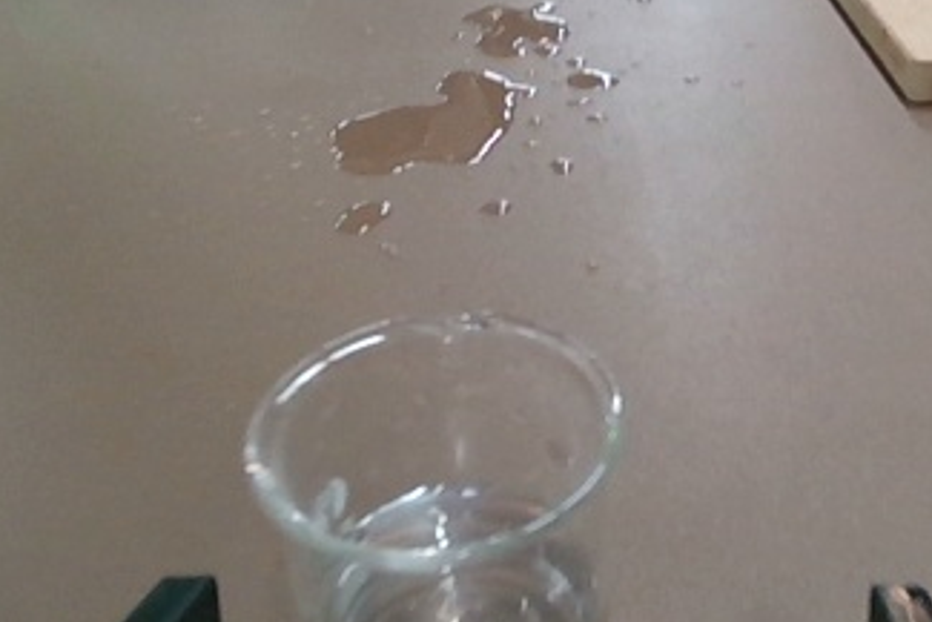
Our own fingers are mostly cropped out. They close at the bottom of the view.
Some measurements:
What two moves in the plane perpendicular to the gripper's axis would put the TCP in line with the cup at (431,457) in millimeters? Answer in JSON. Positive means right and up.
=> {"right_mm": -26, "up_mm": 4}
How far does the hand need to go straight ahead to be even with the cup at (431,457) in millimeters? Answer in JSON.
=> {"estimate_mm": 52}
